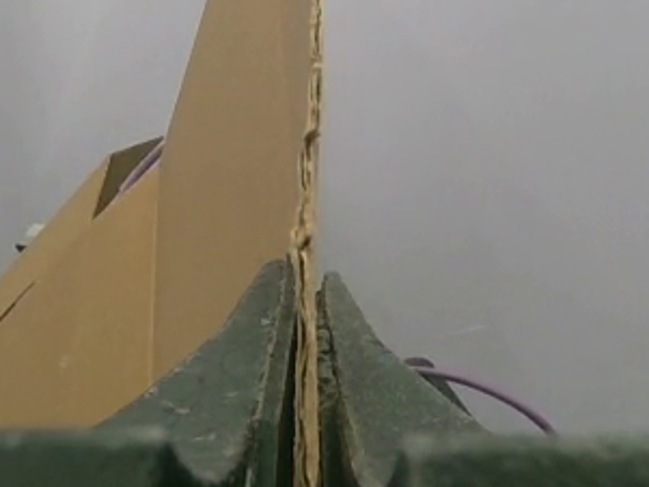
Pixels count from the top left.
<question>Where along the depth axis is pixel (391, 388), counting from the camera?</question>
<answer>9.0 centimeters.</answer>
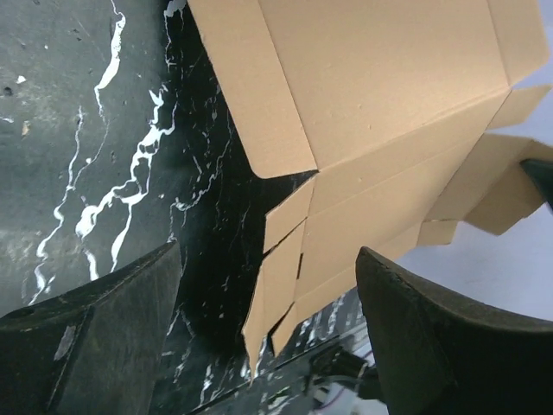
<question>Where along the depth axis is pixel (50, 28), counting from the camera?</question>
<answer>17.8 centimeters.</answer>
